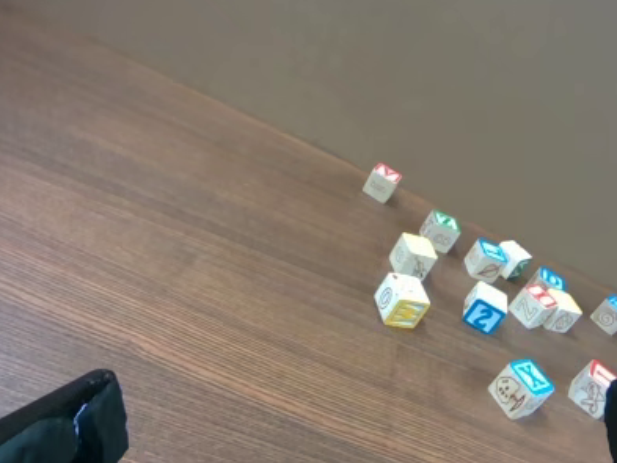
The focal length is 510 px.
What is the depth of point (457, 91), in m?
0.58
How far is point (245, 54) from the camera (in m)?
0.58
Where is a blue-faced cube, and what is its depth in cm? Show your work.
Pixel: (522, 386)
Edge pixels: (500, 406), (540, 370)
Size in the image = √((540 − 500)² + (406 − 370)²) = 54 px
Actual size ≈ 4.1 cm
Depth = focal length × actual size / size in the image = 510 × 4.1 / 54 = 38.7 cm
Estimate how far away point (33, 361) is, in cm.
25.1
